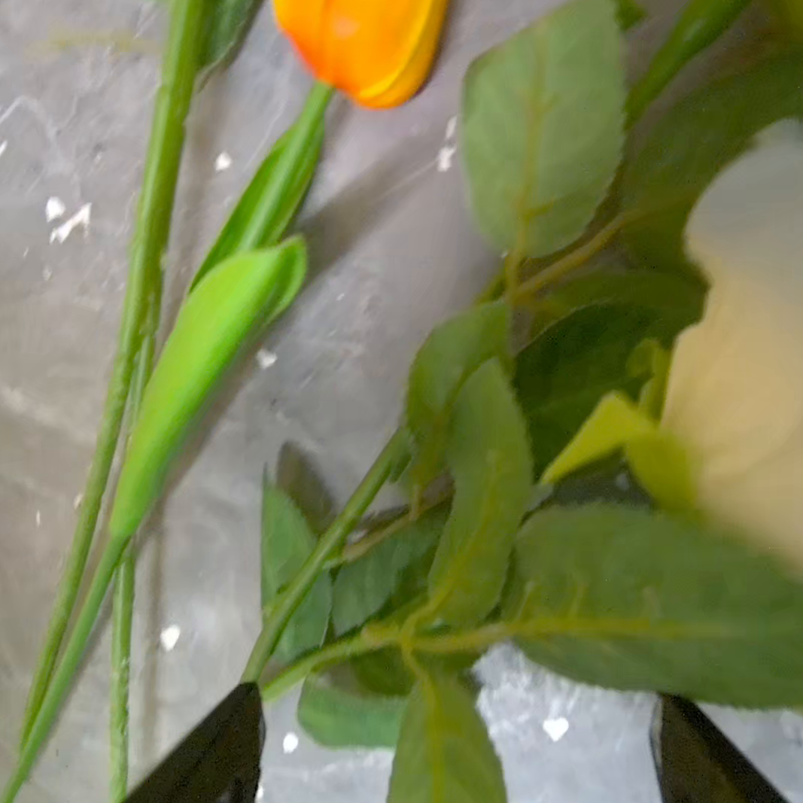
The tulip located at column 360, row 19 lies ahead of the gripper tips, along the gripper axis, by 7 cm.
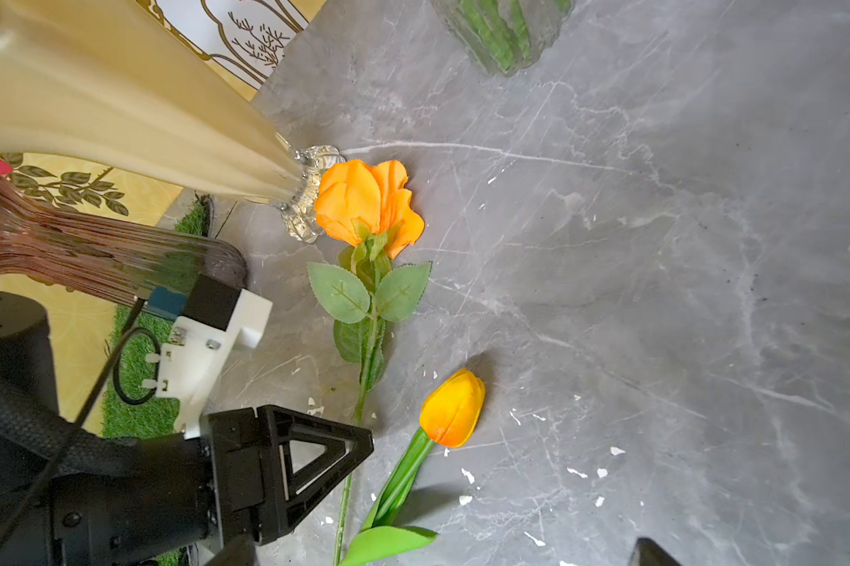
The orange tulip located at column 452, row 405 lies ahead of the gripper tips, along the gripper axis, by 12 cm.
